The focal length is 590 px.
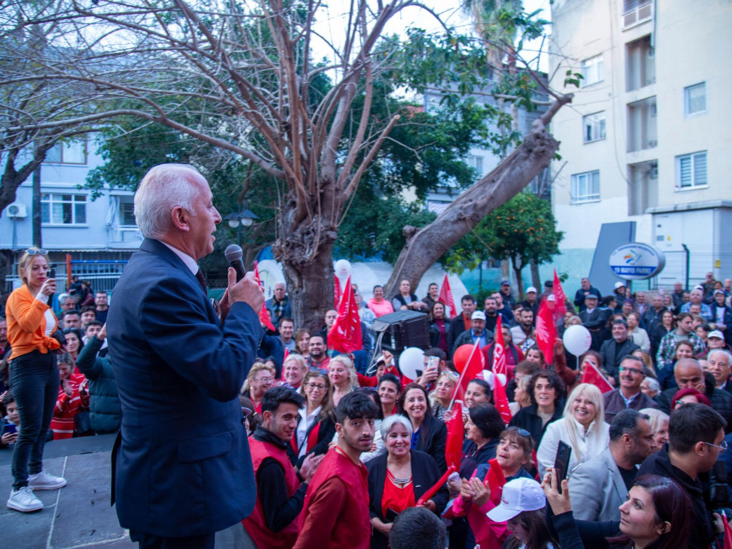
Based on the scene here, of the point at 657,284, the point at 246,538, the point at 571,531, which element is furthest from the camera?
the point at 657,284

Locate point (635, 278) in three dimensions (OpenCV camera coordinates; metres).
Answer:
(6.26, 0.09, 13.62)

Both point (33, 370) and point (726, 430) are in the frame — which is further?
point (726, 430)

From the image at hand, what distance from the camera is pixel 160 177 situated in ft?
6.27

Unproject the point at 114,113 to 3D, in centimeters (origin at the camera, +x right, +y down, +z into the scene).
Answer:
(-304, -196, 718)

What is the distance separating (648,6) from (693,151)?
5.68 m

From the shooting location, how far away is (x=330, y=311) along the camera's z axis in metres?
7.93

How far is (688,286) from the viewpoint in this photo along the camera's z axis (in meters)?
16.3

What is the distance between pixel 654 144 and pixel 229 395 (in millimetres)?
24049

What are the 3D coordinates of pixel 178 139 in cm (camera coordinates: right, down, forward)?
(-452, -325, 1430)

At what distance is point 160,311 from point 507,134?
10.9 m

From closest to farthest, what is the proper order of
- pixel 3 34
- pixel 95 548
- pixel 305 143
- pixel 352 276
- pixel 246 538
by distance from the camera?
pixel 246 538 → pixel 95 548 → pixel 3 34 → pixel 305 143 → pixel 352 276

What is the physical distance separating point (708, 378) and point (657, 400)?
45 cm

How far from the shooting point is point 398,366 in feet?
22.9

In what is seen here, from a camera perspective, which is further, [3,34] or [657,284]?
[657,284]

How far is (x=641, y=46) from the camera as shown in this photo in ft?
73.5

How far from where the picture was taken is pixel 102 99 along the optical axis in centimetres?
799

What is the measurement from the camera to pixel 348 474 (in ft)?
9.85

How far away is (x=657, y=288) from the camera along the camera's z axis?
17102mm

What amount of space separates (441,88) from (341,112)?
6.69 ft

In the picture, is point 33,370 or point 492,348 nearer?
point 33,370

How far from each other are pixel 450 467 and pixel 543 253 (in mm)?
16513

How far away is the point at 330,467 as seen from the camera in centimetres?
299
